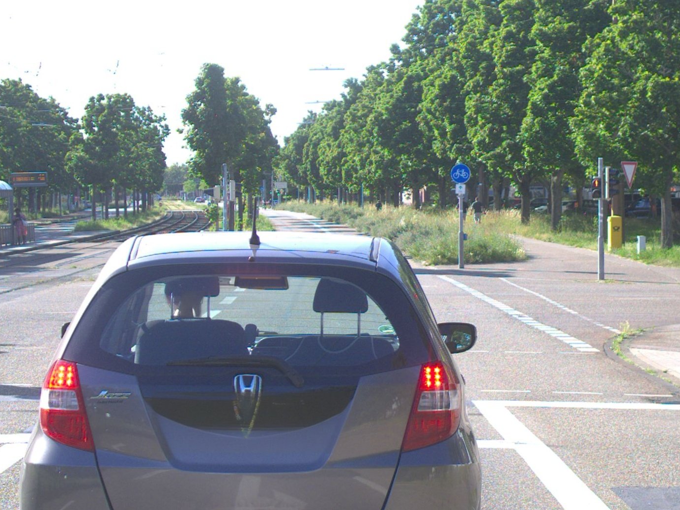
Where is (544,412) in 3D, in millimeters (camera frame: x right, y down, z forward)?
(1776, 1359, 14596)

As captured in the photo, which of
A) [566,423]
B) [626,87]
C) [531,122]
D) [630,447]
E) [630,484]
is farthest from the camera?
[531,122]

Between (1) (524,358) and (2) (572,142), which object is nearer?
(1) (524,358)

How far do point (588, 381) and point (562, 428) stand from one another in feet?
15.2

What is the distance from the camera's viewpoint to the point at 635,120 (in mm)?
54805

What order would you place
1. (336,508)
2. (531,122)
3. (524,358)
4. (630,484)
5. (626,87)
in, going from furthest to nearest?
(531,122)
(626,87)
(524,358)
(630,484)
(336,508)

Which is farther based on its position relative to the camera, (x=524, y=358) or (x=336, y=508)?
(x=524, y=358)

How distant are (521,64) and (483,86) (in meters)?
2.46

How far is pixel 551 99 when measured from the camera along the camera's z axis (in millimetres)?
66259

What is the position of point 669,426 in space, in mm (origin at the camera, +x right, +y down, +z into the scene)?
(2717, 1403, 13837)

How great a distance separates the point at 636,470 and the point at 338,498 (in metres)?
5.80

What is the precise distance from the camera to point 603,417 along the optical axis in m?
14.3

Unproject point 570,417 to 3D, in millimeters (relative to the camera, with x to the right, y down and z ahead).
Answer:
(1950, 1365, 14238)

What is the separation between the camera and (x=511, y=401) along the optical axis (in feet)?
51.1

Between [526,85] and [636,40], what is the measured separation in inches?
772

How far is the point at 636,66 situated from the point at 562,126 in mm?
11928

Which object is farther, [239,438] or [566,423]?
[566,423]

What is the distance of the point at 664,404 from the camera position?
629 inches

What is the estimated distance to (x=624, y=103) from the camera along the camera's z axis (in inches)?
2064

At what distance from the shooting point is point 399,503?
5.77 m

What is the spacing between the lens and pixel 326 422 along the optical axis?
5.88m

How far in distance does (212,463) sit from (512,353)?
15723 millimetres

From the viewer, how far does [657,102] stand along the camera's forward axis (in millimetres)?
52214
